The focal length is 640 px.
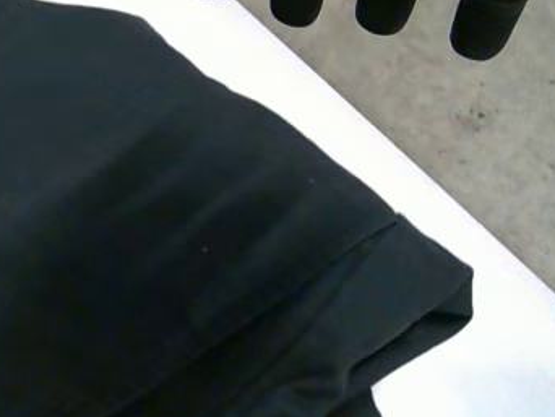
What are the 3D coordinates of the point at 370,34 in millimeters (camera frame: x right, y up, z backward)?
(94, 179, -698)

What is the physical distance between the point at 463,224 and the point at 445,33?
18.9cm

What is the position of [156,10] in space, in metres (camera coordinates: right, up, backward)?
(-0.109, 0.177, -0.575)

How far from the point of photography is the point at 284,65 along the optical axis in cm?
67.7

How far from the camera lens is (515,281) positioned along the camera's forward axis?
0.632 metres

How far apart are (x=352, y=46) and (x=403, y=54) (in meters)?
0.054

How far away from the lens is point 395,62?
695 millimetres

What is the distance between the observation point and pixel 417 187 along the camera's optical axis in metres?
0.663

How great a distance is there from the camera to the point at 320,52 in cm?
72.5

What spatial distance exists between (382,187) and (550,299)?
203mm

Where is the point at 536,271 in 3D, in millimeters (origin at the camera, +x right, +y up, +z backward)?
(256, -65, -679)

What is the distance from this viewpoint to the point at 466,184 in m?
0.691

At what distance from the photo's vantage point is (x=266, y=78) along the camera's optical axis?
24.47 inches

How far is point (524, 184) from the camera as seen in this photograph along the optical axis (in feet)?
2.196

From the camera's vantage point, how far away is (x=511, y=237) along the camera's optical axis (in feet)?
2.244
